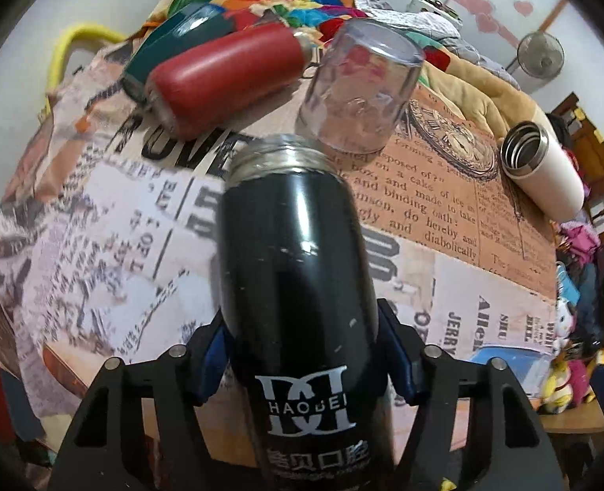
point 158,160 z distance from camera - 0.15 m.
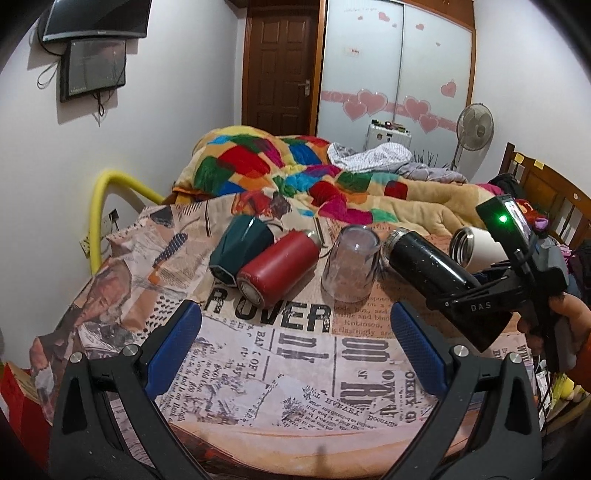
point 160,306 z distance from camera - 0.37 m.
